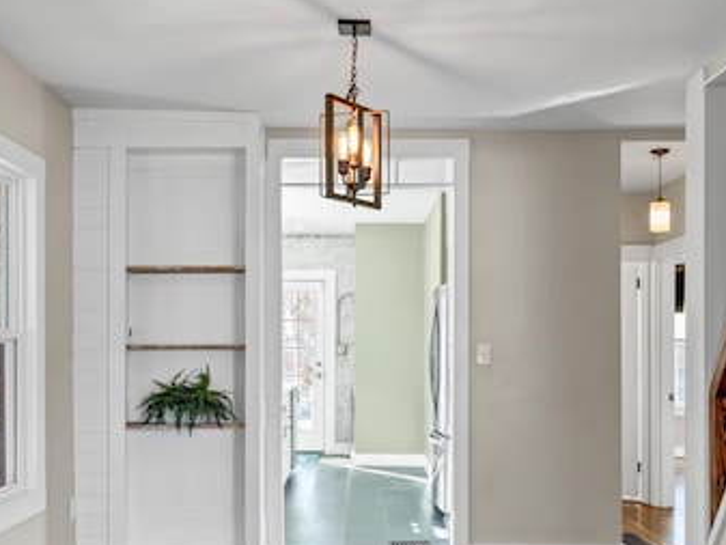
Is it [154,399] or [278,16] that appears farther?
[154,399]

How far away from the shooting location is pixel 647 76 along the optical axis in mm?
4215

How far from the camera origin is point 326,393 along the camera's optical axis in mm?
10201

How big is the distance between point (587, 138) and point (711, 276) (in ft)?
4.92

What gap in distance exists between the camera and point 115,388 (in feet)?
15.5

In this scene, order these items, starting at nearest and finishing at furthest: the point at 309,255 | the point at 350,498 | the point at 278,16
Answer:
the point at 278,16 < the point at 350,498 < the point at 309,255

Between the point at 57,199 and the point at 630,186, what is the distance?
4.66m

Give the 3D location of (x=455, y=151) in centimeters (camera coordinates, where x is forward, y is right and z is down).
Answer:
(520, 54, -70)

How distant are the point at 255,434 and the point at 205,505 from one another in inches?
20.8

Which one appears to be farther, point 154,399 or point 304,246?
point 304,246

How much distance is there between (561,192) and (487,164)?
1.51 feet

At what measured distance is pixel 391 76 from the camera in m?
4.15

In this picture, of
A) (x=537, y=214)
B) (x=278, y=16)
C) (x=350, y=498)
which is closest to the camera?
(x=278, y=16)

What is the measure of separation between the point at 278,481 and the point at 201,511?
1.54 ft

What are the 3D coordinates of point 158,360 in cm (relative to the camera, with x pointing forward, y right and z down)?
(490, -116, 50)

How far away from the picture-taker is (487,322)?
5.11m

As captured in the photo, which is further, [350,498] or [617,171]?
[350,498]

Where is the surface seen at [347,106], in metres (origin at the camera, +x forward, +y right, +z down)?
(3.08, -0.05, -0.57)

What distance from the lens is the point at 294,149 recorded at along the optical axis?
515 cm

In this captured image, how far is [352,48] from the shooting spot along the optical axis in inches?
148

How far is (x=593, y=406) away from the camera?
506 cm

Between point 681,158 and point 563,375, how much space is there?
2209 mm

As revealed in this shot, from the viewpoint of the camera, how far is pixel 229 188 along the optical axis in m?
4.97
